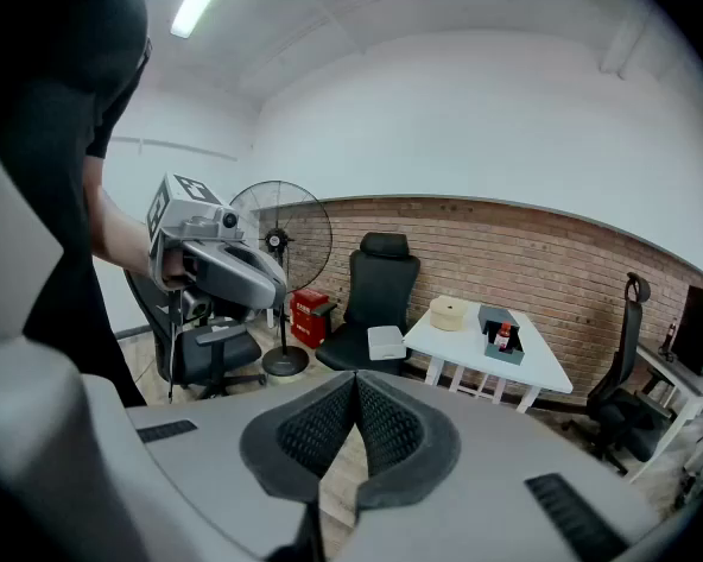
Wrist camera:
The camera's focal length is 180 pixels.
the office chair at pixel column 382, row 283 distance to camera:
51.5 inches
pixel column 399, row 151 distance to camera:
45.4 inches
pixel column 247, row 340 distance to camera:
39.6 inches
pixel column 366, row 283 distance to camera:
53.3 inches
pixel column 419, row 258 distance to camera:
52.0 inches
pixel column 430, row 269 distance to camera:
50.6 inches
